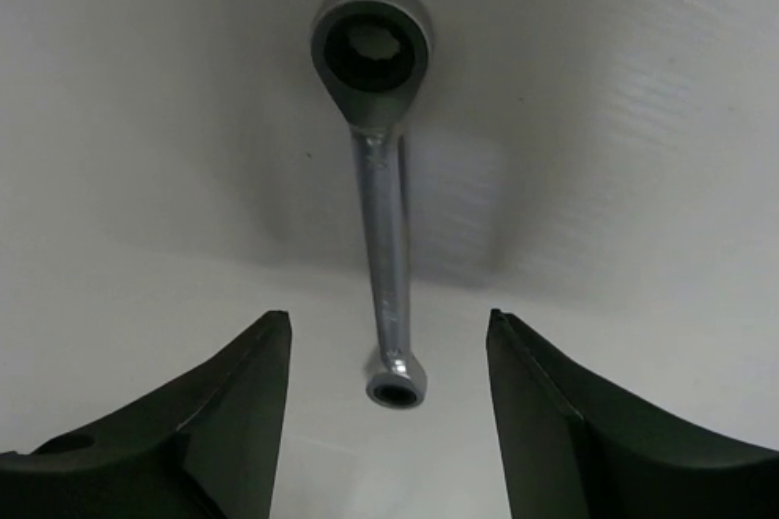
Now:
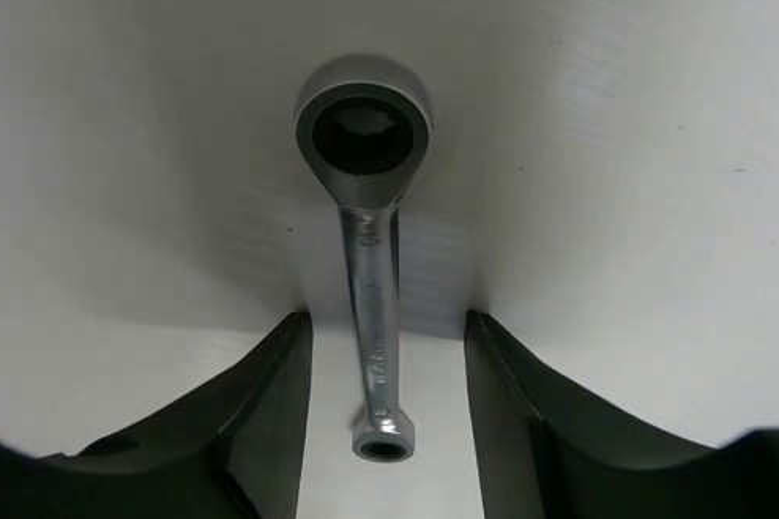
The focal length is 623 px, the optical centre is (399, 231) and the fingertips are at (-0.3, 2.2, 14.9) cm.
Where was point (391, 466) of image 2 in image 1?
[404, 412]
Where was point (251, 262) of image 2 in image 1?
[272, 189]
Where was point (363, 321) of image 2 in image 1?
[375, 254]
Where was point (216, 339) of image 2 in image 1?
[238, 271]
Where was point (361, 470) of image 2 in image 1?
[375, 416]
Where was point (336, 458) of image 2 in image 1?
[348, 403]
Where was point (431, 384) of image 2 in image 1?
[448, 341]
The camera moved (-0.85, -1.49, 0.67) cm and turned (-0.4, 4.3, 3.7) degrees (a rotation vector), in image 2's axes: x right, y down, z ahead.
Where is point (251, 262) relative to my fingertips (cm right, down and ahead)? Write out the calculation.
In image 1: (272, 189)
Lens distortion: small
Without the rotation = (272, 189) rotated by (0.4, -4.3, -3.7) degrees = (220, 194)
Disparity in y = 194 - 262 = -68 px
Pixels from centre = 194 - 231 = -37 px
Depth = (focal length × move down - pixels from centre × move ahead) / disparity = (623 × (-1.49) - (-37) × 0.67) / (-68) = (-928.27 - (-24.79)) / (-68) = -903.48 / (-68) = 13.3 cm
Right of the camera = (x - centre x) × depth / focal length = (251 - 399) × 13.3 / 623 = -3.2 cm
Down from the camera = (y - centre y) × depth / focal length = (262 - 231) × 13.3 / 623 = 0.7 cm
Offset = (right, down, depth) - fingertips = (-3.2, 0.7, 13.3) - (-0.3, 2.2, 14.9) = (-2.9, -1.5, -1.6) cm
Would closing now pinch that exact spot? no
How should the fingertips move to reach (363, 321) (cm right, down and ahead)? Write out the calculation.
In image 1: (375, 254)
Lens distortion: small
Without the rotation = (375, 254) rotated by (0.4, -4.3, -3.7) degrees = (329, 253)
Disparity in y = 253 - 321 = -68 px
Pixels from centre = 253 - 231 = 22 px
Depth = (focal length × move down - pixels from centre × move ahead) / disparity = (623 × (-1.49) - 22 × 0.67) / (-68) = (-928.27 - 14.74) / (-68) = -943.01 / (-68) = 13.9 cm
Right of the camera = (x - centre x) × depth / focal length = (363 - 399) × 13.9 / 623 = -0.8 cm
Down from the camera = (y - centre y) × depth / focal length = (321 - 231) × 13.9 / 623 = 2.0 cm
Offset = (right, down, depth) - fingertips = (-0.8, 2.0, 13.9) - (-0.3, 2.2, 14.9) = (-0.5, -0.2, -1.0) cm
Would closing now pinch that exact spot? yes
